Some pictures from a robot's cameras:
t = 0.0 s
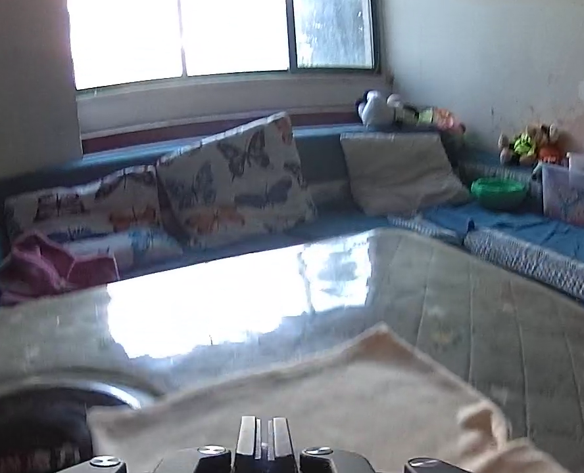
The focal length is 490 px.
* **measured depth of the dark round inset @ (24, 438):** 0.33 metres
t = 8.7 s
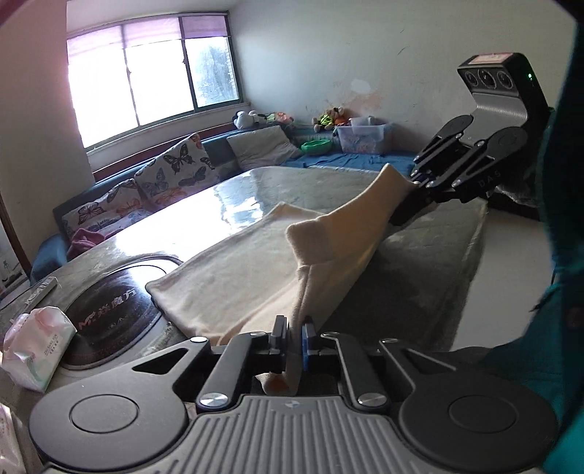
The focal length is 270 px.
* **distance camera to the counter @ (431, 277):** 0.28 metres
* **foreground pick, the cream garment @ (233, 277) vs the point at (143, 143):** The cream garment @ (233, 277)
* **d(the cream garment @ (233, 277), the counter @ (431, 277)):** 0.24 metres
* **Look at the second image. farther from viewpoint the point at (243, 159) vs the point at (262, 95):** The point at (262, 95)
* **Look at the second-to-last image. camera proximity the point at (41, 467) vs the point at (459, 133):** The point at (41, 467)
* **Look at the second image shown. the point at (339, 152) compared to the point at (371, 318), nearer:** The point at (371, 318)
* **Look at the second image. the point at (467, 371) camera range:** 0.06 metres
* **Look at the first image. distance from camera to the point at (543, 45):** 2.11 metres
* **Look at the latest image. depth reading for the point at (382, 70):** 1.77 metres
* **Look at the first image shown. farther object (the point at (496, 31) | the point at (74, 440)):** The point at (496, 31)
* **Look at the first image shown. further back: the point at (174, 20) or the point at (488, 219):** The point at (174, 20)
